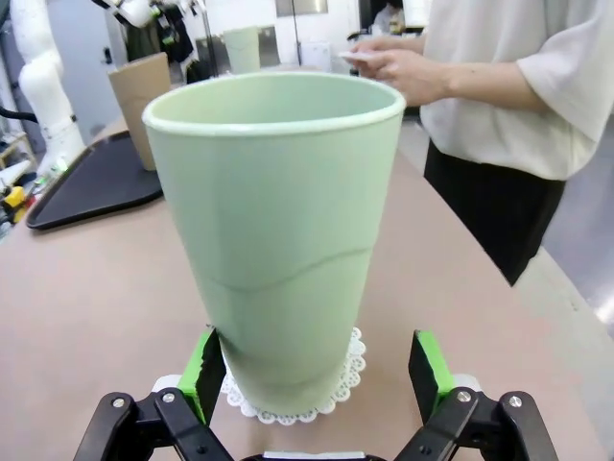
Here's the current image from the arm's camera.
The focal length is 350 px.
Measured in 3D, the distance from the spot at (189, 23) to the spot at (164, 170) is 436.9 cm.
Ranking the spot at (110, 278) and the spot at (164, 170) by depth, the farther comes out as the spot at (110, 278).
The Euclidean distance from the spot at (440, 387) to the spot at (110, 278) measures 30.1 cm.
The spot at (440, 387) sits 9.6 cm from the camera.
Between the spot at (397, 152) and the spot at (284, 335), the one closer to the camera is the spot at (284, 335).
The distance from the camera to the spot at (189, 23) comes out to 337.5 cm.
